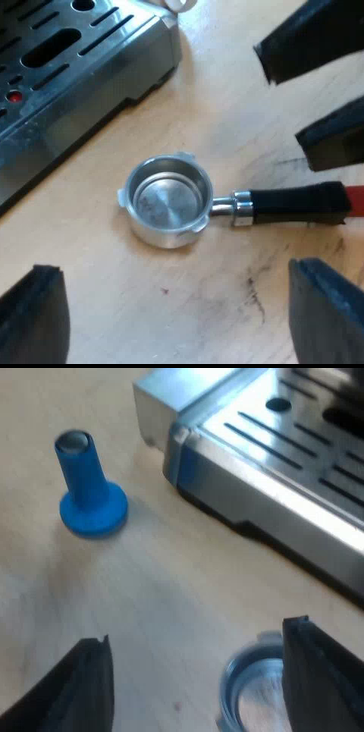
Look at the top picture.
Between the surface at 286,179 and the surface at 74,321, the object deeper in the scene is the surface at 286,179.
The camera sees the holder at 169,198 at a depth of 32.5 cm.
Ranking the surface at 153,108 and the surface at 134,298 by depth, the farther comes out as the surface at 153,108.
The distance between the lens and the surface at 266,248 is 33.4 cm.
In the comparison between the surface at 24,349 and the surface at 221,224, the closer to the camera is the surface at 24,349.
Measured point to point, the surface at 266,248 and the holder at 169,198 are 7.9 cm apart.
Measured point to point, the surface at 286,179 and the surface at 74,321 are 19.7 cm apart.
The surface at 134,298 and the surface at 24,349 sit about 21.6 cm from each other.
